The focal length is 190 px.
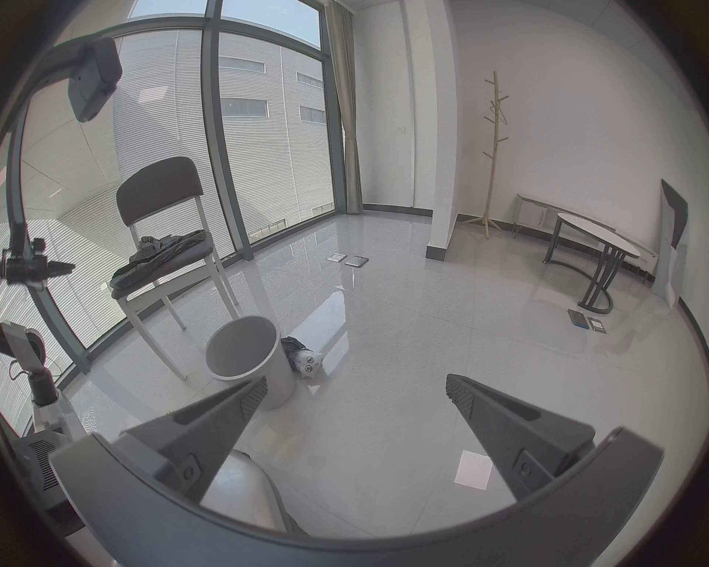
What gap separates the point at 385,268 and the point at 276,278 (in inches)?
27.73

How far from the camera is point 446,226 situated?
3.727ft

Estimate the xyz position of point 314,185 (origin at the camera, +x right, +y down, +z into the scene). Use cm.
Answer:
(-47.7, -115.3, 208.7)

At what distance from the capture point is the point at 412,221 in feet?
6.84

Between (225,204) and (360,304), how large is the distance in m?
1.26

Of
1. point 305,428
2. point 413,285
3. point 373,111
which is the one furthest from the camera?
point 373,111

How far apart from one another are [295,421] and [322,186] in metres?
2.36

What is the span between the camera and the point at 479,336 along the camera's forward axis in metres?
0.70

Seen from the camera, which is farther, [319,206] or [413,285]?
[319,206]

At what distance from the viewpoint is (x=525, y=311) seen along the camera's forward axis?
0.78m

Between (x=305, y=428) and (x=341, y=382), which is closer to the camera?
(x=305, y=428)

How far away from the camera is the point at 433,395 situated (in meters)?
0.53

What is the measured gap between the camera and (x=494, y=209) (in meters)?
1.79

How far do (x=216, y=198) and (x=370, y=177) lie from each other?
6.271ft

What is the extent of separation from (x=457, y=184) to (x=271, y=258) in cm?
151.1

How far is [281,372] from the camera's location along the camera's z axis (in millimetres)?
485

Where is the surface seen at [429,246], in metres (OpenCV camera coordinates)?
(0.516, -0.258, 1.257)

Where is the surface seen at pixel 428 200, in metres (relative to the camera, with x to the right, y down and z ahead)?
(0.923, -1.028, 2.184)

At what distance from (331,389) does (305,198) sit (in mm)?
2014

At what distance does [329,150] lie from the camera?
2104mm

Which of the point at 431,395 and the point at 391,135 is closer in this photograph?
the point at 431,395

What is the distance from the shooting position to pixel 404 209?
237.5 cm

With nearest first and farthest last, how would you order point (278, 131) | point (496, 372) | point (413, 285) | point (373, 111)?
point (496, 372) < point (413, 285) < point (278, 131) < point (373, 111)
